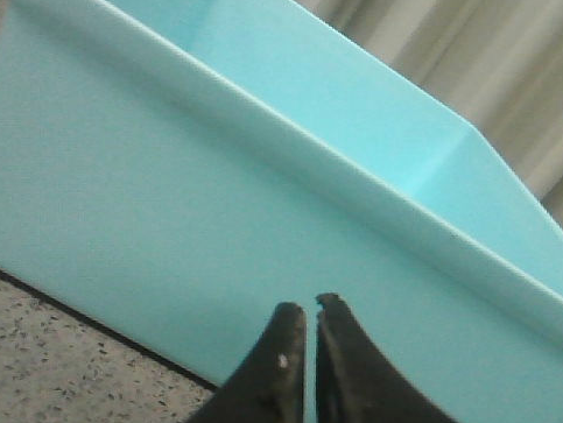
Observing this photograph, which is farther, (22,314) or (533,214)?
(533,214)

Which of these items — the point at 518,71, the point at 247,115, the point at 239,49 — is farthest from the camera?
the point at 518,71

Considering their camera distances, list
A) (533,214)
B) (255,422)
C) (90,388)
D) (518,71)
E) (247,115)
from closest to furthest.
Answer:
(255,422), (247,115), (90,388), (533,214), (518,71)

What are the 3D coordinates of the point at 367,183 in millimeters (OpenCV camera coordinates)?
(25, -8, 168)

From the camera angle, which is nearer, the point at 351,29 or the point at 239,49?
the point at 239,49

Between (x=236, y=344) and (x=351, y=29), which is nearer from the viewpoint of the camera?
(x=236, y=344)

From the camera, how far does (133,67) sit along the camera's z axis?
0.16 metres

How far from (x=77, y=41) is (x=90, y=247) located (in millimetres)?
65

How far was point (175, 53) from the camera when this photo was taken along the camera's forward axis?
158 mm

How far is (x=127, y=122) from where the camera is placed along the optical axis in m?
0.17

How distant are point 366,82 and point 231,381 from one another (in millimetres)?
401

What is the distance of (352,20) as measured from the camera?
67.4 cm

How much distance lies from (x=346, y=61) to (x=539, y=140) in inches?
13.89

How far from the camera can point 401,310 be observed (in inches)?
7.33

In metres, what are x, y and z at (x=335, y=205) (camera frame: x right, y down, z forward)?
(0.016, -0.002, 0.172)

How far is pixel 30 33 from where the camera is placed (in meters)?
0.16

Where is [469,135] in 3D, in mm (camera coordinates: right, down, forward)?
(152, -61, 458)

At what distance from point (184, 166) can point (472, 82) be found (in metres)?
0.56

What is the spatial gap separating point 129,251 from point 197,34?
0.30 m

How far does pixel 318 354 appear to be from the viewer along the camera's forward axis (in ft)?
0.33

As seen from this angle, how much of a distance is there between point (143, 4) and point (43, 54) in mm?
137

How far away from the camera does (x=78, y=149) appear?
17.5 cm

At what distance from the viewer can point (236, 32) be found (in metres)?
0.45
